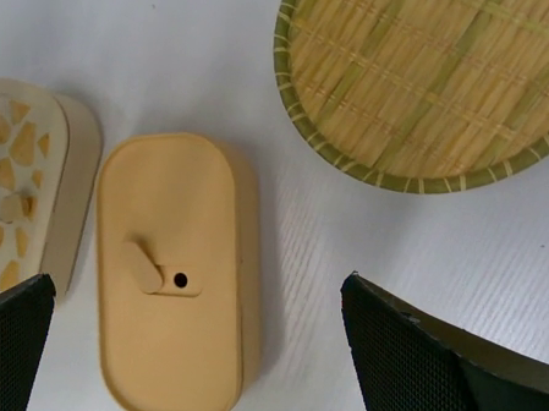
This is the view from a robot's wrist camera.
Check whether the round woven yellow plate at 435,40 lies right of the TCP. Yes
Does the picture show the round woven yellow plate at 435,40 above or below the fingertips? The round woven yellow plate at 435,40 appears above the fingertips in the picture.
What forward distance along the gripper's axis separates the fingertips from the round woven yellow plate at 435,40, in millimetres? 171 millimetres from the fingertips.
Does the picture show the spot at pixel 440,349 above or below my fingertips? The spot at pixel 440,349 appears below the fingertips in the picture.
